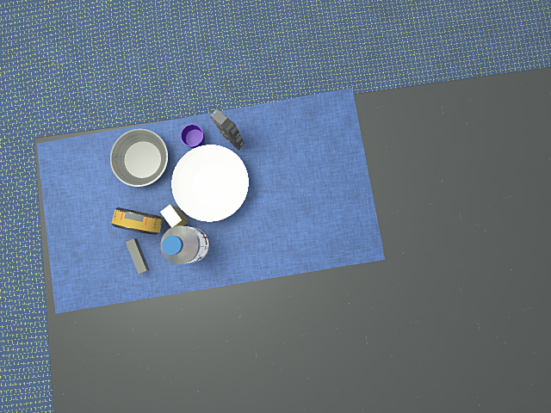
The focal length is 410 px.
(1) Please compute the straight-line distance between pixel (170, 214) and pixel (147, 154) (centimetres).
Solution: 14.4 centimeters.
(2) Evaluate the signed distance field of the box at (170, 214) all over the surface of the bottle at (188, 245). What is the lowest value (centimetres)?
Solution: 0.8 centimeters.
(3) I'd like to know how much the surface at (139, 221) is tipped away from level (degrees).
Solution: 25°.
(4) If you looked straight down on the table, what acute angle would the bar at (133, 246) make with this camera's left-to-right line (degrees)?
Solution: 66°.
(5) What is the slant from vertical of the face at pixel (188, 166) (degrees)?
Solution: 41°.
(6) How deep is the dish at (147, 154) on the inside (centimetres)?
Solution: 1.9 centimeters.
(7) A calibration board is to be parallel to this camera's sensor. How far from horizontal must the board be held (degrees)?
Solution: 6°.
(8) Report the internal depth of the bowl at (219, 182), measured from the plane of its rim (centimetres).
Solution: 3.6 centimeters.
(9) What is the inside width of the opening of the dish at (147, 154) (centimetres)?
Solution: 10.6 centimeters.
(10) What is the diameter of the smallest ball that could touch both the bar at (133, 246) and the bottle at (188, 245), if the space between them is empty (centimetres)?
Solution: 6.4 centimeters.
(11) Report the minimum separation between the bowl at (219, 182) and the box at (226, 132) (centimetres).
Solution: 1.3 centimeters.
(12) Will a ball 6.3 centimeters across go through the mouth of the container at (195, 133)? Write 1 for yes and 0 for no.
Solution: 0
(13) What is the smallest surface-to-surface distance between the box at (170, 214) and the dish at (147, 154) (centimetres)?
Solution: 6.0 centimeters.
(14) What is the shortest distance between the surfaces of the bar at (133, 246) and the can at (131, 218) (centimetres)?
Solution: 1.7 centimeters.
